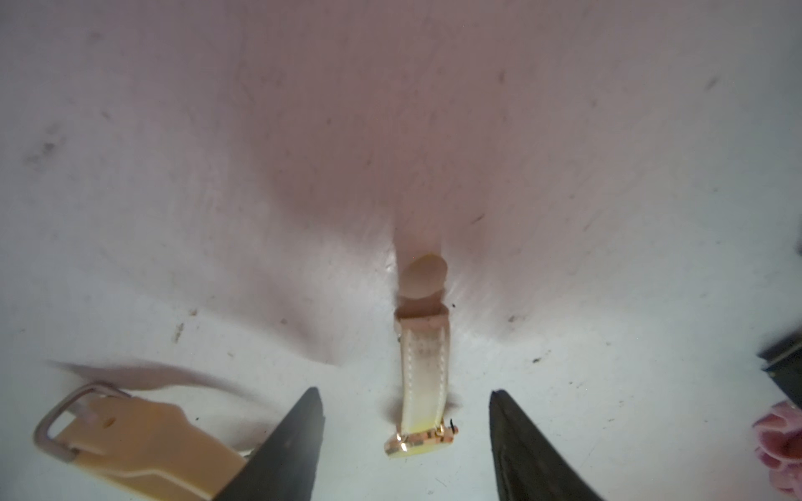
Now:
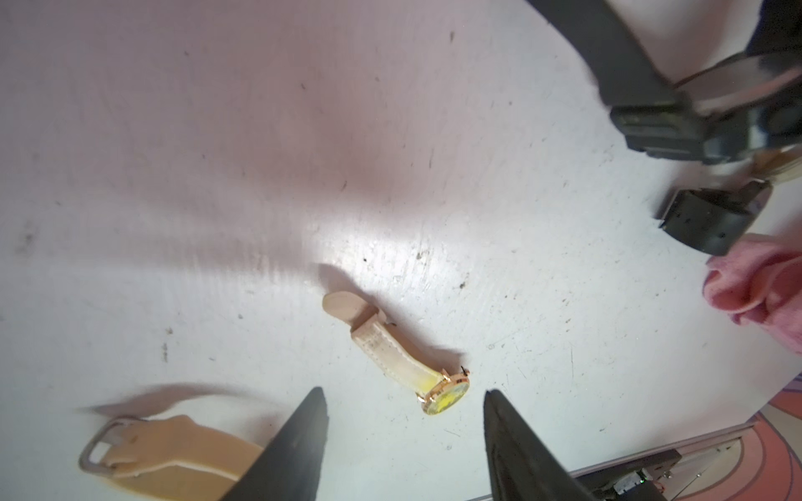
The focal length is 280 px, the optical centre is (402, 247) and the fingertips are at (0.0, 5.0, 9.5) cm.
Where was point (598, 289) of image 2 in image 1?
[658, 401]
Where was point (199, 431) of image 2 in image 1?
[189, 434]
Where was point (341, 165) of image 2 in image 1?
[489, 194]
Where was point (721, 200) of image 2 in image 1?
out of view
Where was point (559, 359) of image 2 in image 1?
[579, 449]
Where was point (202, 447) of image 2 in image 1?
[189, 458]
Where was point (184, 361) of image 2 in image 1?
[197, 348]
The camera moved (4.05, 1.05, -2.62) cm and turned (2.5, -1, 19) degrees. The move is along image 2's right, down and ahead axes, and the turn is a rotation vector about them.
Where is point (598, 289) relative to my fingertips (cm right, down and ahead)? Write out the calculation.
Match in image 1: (658, 401)
Lens distortion: small
With the camera's turn undone = (658, 401) rotated by (-2.5, 1, -19) degrees = (712, 323)
Parallax in x = 712 − 598 = 114 px
Pixels from centre = 712 − 402 = 310 px
Depth = (focal length × move right − pixels from centre × move ahead) / parallax = (280 × 4.05 − 310 × (-2.62)) / 114 = (1134 − (-812.2)) / 114 = 1946.2 / 114 = 17.1 cm
Right of the camera ≈ 12.0 cm
Down from the camera ≈ 2.4 cm
From the fingertips = (right, down, depth) − fingertips = (12.0, 2.4, 17.1) − (0.0, 5.0, 9.5) = (12.0, -2.6, 7.6) cm
Between the fingers? no
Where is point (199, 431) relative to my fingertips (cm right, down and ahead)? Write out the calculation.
Match in image 1: (189, 434)
Lens distortion: small
With the camera's turn undone = (189, 434) rotated by (-2.5, 1, -19) degrees = (265, 511)
Parallax in y = 511 − 431 = 80 px
Pixels from centre = 511 − 247 = 264 px
Depth = (focal length × move down − pixels from centre × move ahead) / parallax = (280 × 1.05 − 264 × (-2.62)) / 80 = (294 − (-691.68)) / 80 = 985.68 / 80 = 12.3 cm
Right of the camera ≈ -9.0 cm
Down from the camera ≈ 7.6 cm
From the fingertips = (right, down, depth) − fingertips = (-9.0, 7.6, 12.3) − (0.0, 5.0, 9.5) = (-9.0, 2.6, 2.8) cm
Between the fingers? no
